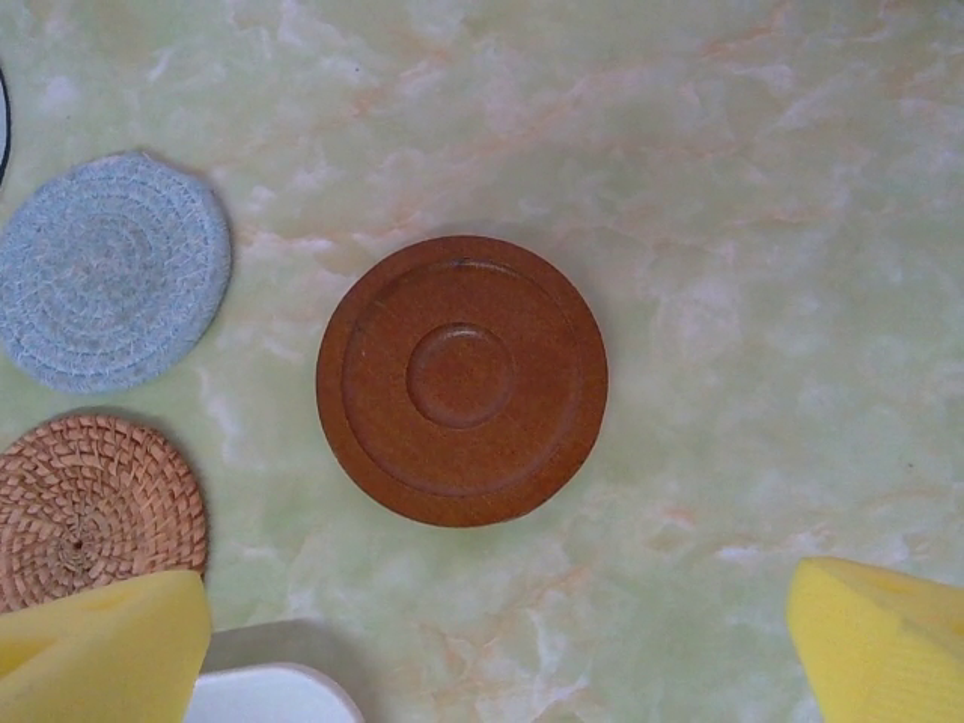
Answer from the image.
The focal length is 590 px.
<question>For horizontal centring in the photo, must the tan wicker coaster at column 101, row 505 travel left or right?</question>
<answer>Right</answer>
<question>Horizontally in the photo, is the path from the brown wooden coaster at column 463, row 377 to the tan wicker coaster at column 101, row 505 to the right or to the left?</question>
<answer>Left</answer>
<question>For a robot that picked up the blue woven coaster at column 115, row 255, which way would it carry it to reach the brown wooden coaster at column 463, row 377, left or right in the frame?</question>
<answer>Right</answer>
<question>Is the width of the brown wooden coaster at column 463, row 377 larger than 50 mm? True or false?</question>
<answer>True</answer>
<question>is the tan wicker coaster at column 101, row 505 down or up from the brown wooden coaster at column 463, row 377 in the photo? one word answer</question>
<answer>Down</answer>
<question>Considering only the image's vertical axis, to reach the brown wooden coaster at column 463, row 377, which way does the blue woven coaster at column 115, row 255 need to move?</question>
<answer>Down</answer>
